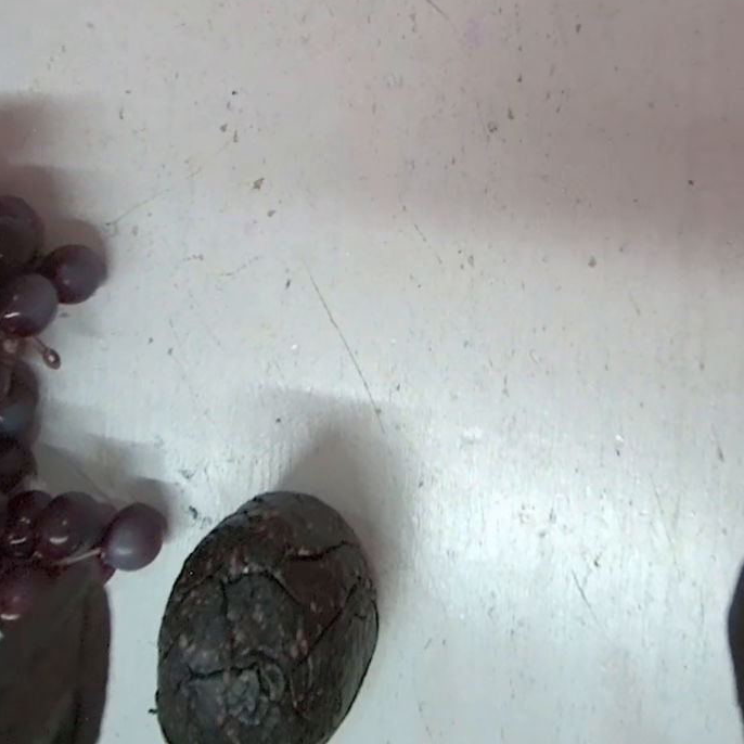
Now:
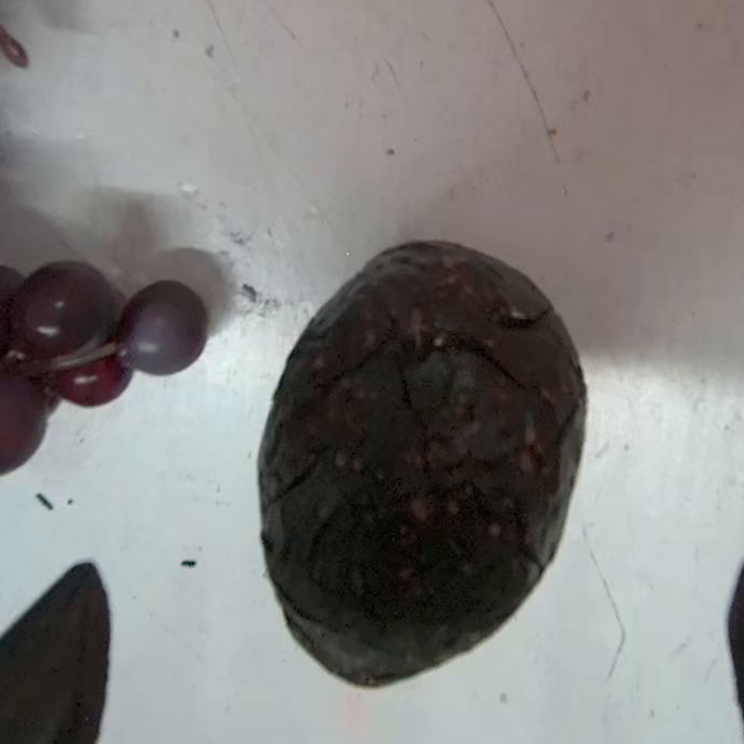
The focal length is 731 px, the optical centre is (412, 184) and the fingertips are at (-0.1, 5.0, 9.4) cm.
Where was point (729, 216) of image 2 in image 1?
[498, 473]
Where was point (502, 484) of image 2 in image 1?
[279, 667]
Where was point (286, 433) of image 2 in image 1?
[166, 621]
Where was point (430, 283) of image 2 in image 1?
[249, 530]
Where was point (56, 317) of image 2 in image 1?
[63, 531]
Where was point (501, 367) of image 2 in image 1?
[284, 588]
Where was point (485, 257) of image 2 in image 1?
[314, 504]
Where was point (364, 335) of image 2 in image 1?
[206, 563]
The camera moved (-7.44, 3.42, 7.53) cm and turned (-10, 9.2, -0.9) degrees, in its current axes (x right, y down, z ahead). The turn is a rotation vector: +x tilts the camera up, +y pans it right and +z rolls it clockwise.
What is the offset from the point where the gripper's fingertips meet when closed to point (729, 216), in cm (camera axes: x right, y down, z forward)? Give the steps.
Same point in image 1: (498, 473)
Lens distortion: small
Without the rotation = (498, 473) rotated by (10, -9.2, 0.9) degrees = (375, 333)
Disparity in x = 375 - 729 = -354 px
Pixels from centre = 375 - 412 = -37 px
Depth = (focal length * move right - pixels from centre * move ahead) / disparity = (731 * (-7.44) - (-37) * 7.53) / (-354) = (-5438.64 - (-278.61)) / (-354) = -5160.03 / (-354) = 14.6 cm
Right of the camera = (x - centre x) * depth / focal length = (729 - 412) * 14.6 / 731 = 6.3 cm
Down from the camera = (y - centre y) * depth / focal length = (216 - 184) * 14.6 / 731 = 0.6 cm
From the fingertips = (right, down, depth) - fingertips = (6.3, 0.6, 14.6) - (-0.1, 5.0, 9.4) = (6.4, -4.4, 5.2) cm
Between the fingers? no
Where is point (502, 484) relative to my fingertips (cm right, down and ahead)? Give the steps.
Same point in image 1: (279, 667)
Lens distortion: small
Without the rotation = (279, 667) rotated by (10, -9.2, 0.9) degrees = (165, 514)
Disparity in x = 165 - 502 = -337 px
Pixels from centre = 165 - 412 = -247 px
Depth = (focal length * move right - pixels from centre * move ahead) / disparity = (731 * (-7.44) - (-247) * 7.53) / (-337) = (-5438.64 - (-1859.91)) / (-337) = -3578.73 / (-337) = 10.6 cm
Right of the camera ~ 1.3 cm
Down from the camera ~ 4.1 cm
From the fingertips = (right, down, depth) - fingertips = (1.3, 4.1, 10.6) - (-0.1, 5.0, 9.4) = (1.4, -0.9, 1.2) cm
Between the fingers? maybe
